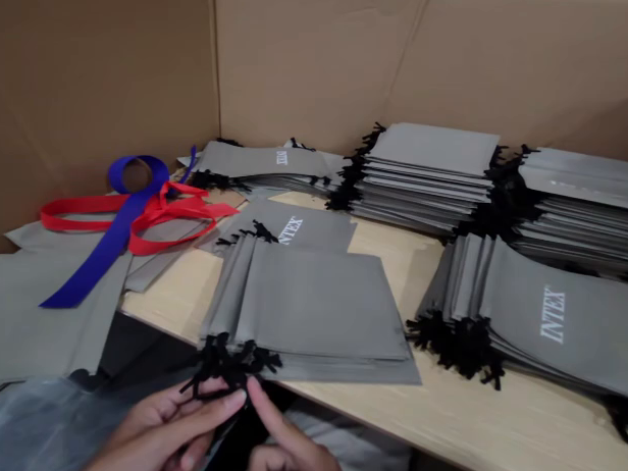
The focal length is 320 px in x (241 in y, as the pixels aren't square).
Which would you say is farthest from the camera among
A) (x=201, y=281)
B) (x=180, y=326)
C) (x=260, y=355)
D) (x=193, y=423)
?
(x=201, y=281)

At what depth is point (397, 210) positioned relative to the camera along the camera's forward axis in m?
0.509

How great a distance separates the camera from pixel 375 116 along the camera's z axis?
65.9cm

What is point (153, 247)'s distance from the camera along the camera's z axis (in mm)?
423

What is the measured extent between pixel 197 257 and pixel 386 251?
271mm

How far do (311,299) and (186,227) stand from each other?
0.758ft

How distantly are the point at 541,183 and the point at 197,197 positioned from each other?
1.696ft

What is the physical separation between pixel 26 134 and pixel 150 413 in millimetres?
613

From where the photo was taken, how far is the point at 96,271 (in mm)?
372

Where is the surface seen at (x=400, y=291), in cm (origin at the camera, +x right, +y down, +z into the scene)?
(11.1, 9.3, 43.5)

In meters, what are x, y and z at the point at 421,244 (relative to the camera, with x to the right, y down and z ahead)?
(0.171, 0.017, 0.525)

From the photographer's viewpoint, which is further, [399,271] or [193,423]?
[399,271]

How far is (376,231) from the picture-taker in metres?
0.534

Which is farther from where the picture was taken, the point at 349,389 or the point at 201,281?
the point at 201,281

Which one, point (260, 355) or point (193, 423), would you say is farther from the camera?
point (260, 355)

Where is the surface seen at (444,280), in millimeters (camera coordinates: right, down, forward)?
(152, 68, 394)

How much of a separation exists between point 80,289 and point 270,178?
14.16 inches

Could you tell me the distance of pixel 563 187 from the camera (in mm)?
459

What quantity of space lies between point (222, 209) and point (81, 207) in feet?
0.627

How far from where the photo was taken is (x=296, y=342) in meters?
0.333

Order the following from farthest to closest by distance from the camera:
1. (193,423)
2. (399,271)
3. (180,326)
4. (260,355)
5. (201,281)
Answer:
(399,271) > (201,281) > (180,326) > (260,355) > (193,423)

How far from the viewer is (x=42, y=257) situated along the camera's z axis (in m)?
0.378

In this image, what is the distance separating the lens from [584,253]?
1.515ft
